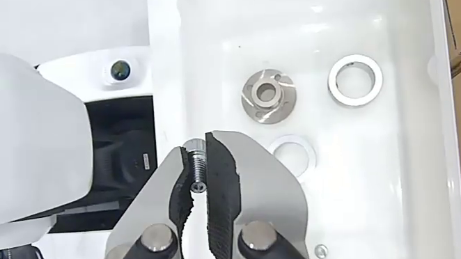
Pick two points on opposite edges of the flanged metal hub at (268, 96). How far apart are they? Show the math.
Physical size ~ 5.6 cm
Opposite edges: (241, 96), (296, 96)
Size in the image = 296 - 241 = 55 px
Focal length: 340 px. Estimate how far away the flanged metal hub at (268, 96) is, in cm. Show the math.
Distance = focal length * physical size / size in the image = 340 * 5.6 / 55 = 34.6 cm
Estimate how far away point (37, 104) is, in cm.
37.5
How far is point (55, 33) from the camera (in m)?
1.23
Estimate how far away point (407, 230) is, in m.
0.31
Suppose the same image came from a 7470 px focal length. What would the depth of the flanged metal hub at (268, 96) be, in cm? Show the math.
Distance = focal length * physical size / size in the image = 7470 * 5.6 / 55 = 760.6 cm
